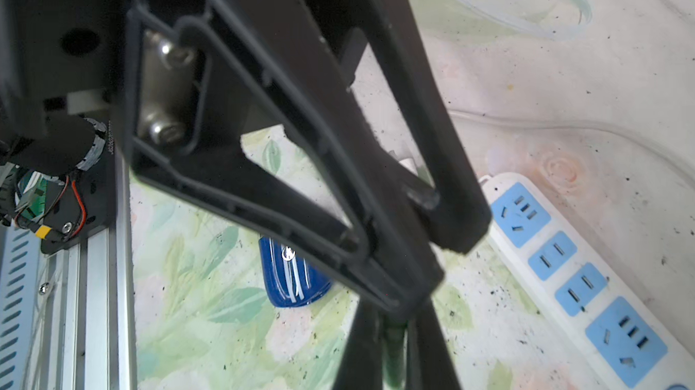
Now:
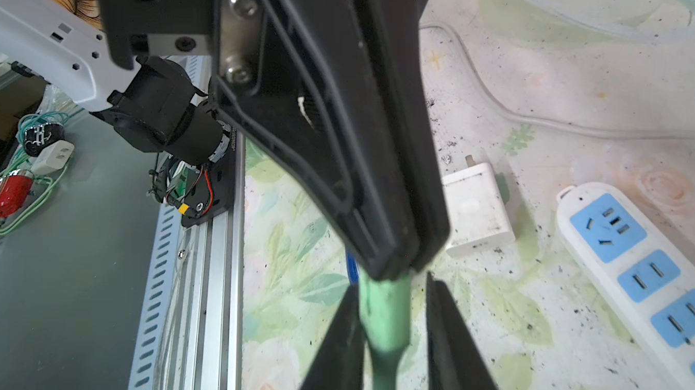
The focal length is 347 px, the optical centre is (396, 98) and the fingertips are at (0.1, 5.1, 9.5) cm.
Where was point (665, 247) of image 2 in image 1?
[565, 227]
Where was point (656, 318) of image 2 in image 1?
[558, 292]
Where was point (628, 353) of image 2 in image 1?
[535, 324]
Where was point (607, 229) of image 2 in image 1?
[519, 216]
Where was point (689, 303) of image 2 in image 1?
[584, 276]
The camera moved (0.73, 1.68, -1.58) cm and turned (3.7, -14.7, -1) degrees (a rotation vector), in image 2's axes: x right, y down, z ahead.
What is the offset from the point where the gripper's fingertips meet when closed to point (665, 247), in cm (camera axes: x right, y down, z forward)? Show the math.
Match in image 1: (565, 227)
Lens distortion: small
Corrected for the turn = (565, 227) rotated by (-3.7, 14.7, 1) degrees = (699, 285)
Disparity in y = 285 - 247 = 38 px
Pixels from centre = 285 - 98 = 187 px
Depth = (focal length * move down - pixels from centre * move ahead) / disparity = (347 * 1.68 - 187 * (-1.58)) / 38 = (582.96 - (-295.46)) / 38 = 878.42 / 38 = 23.1 cm
Right of the camera ≈ 18.0 cm
Down from the camera ≈ 9.3 cm
Offset = (right, down, depth) - fingertips = (18.0, 9.3, 23.1) - (0.1, 5.1, 9.5) = (17.9, 4.2, 13.6) cm
Between the fingers? no
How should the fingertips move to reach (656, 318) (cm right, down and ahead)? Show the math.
Match in image 1: (558, 292)
Lens distortion: small
Corrected for the turn = (558, 292) rotated by (-3.7, 14.7, 1) degrees = (691, 366)
Disparity in y = 366 - 318 = 48 px
Pixels from centre = 366 - 98 = 268 px
Depth = (focal length * move down - pixels from centre * move ahead) / disparity = (347 * 1.68 - 268 * (-1.58)) / 48 = (582.96 - (-423.44)) / 48 = 1006.4 / 48 = 21.0 cm
Right of the camera ≈ 15.8 cm
Down from the camera ≈ 12.4 cm
Offset = (right, down, depth) - fingertips = (15.8, 12.4, 21.0) - (0.1, 5.1, 9.5) = (15.7, 7.3, 11.5) cm
Between the fingers? no
